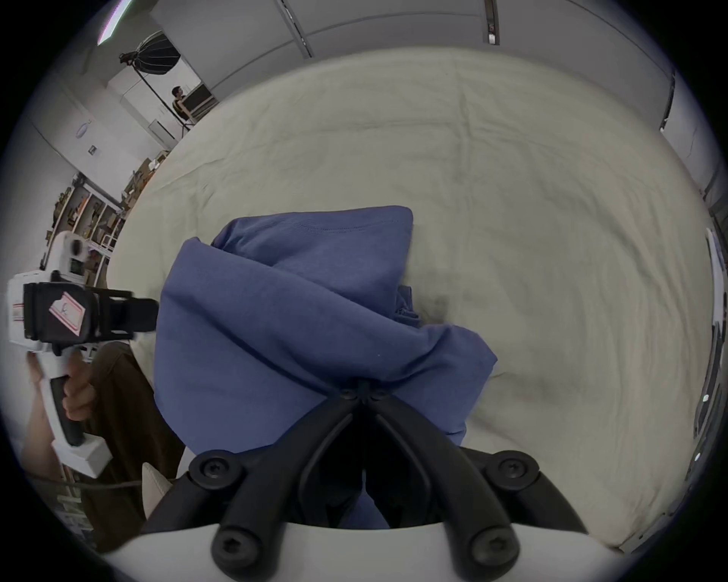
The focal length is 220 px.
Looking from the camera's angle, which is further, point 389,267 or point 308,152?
point 308,152

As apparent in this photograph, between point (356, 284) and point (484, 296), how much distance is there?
0.071m

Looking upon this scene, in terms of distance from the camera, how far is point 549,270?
95 mm

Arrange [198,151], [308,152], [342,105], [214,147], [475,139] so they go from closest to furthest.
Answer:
[475,139], [308,152], [342,105], [214,147], [198,151]

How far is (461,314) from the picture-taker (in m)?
0.111

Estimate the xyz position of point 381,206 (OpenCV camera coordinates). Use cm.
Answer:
(1.2, -5.7, 13.6)

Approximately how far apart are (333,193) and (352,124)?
0.101 meters

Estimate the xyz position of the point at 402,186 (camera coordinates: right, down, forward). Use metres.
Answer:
(0.027, -0.073, 0.137)

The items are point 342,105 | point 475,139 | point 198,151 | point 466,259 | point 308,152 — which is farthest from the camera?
point 198,151

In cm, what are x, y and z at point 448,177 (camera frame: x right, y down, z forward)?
(5.9, -8.0, 13.0)

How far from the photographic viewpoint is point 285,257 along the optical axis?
0.133m

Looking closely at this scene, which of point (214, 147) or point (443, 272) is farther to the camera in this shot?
point (214, 147)

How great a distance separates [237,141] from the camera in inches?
9.93

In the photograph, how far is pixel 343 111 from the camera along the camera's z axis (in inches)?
7.58

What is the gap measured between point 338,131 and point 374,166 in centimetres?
8.0

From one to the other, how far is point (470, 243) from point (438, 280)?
29 millimetres

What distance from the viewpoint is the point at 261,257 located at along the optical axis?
137mm

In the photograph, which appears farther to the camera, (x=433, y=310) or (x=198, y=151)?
(x=198, y=151)

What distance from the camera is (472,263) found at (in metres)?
0.111

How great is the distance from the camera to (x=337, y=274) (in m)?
0.115

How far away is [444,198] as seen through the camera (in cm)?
12.6

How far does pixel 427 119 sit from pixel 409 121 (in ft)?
0.056

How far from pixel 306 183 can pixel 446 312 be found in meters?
0.148
